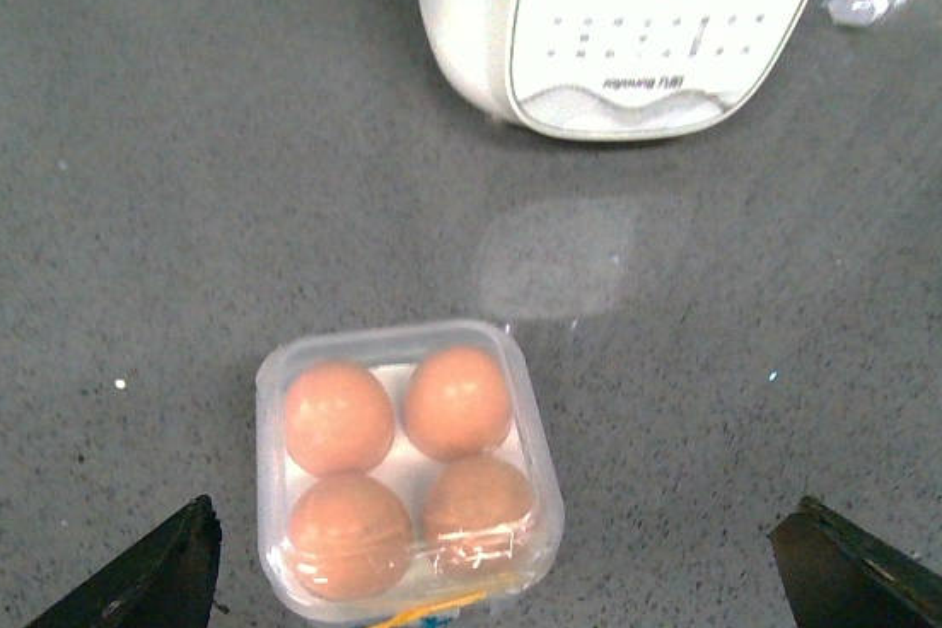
Identify whether the egg @ (340,418) is left or right of the gripper in the image.
Answer: Left
I need the approach-axis distance from the fingertips to the egg @ (340,418). Measure in cm. Round it.
Answer: 12 centimeters
